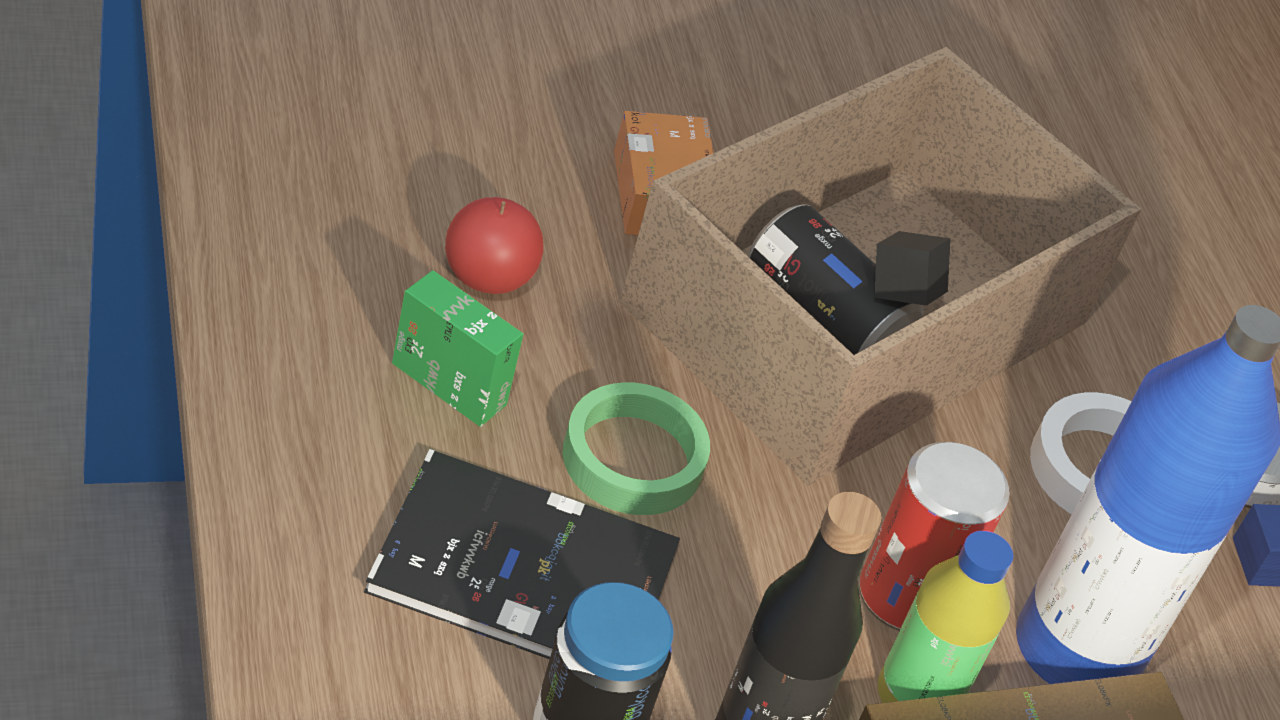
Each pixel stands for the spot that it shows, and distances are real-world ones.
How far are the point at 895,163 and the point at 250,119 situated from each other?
0.495 m

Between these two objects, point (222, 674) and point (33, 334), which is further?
point (33, 334)

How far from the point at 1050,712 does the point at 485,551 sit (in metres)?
0.366

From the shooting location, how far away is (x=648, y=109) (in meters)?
1.832

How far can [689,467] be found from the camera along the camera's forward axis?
5.101 feet

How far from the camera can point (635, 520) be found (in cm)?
154.6

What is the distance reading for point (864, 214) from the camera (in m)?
1.794

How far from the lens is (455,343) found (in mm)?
1542

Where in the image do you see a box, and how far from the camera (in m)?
[456, 348], 1.544 m

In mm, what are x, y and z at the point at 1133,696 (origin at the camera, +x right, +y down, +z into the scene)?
(307, 209, 1455)

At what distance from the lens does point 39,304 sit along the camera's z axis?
281.4cm

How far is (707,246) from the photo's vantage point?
5.178ft

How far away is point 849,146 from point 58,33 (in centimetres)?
170.9

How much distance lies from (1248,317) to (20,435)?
1.713 meters

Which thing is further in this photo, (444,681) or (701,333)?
(701,333)

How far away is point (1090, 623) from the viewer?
1.470 meters

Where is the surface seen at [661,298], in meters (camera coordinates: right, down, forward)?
(0.015, -0.043, 1.641)

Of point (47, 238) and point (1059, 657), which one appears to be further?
point (47, 238)
